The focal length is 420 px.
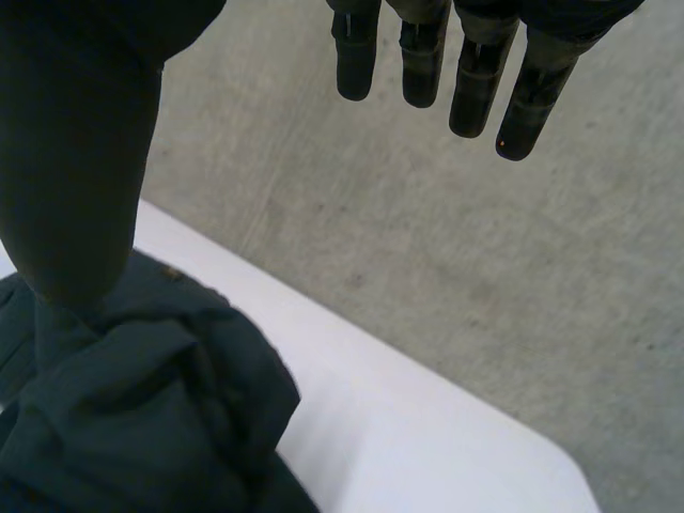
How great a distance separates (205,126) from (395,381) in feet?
1.747

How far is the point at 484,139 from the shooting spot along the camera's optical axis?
627 millimetres

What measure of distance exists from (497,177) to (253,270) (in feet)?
1.396

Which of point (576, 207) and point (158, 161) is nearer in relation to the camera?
point (576, 207)

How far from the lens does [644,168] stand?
0.580 m

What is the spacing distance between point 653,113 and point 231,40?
0.644 m

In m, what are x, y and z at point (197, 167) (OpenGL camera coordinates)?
(-0.254, 0.154, -0.757)

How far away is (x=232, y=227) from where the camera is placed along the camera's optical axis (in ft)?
2.492

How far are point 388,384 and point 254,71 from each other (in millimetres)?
542

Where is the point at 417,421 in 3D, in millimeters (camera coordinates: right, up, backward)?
(102, -218, -542)

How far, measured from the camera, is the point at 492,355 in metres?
0.678

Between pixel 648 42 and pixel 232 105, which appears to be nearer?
pixel 648 42

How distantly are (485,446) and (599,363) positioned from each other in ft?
0.760

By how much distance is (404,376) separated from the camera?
0.638 meters

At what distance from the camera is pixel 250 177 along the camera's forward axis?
0.734 m

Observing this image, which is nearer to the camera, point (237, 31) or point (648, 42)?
point (648, 42)

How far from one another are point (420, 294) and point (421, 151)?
22.9cm

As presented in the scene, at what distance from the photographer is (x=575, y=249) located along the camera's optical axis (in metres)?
0.621

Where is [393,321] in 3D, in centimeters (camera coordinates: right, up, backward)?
(9.4, -11.5, -71.1)

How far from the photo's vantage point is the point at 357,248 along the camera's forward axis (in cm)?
70.6

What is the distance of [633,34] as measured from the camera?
1.826 ft
